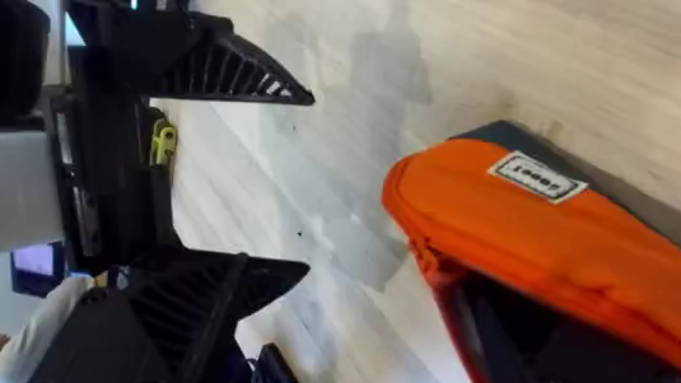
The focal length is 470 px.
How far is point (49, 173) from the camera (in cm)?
23.3
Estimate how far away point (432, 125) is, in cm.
29.6
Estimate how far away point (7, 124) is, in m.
0.246
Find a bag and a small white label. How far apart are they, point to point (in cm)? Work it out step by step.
Bag: pixel (502, 215), depth ≈ 18.4 cm
Small white label: pixel (518, 169), depth ≈ 21.2 cm
Gap in the image plane ≈ 2.7 cm
Depth gap = 21.2 - 18.4 = 2.8 cm
Straight-line distance = √(gap in the image plane² + depth gap²) = √(2.7² + 2.8²) = 3.9 cm
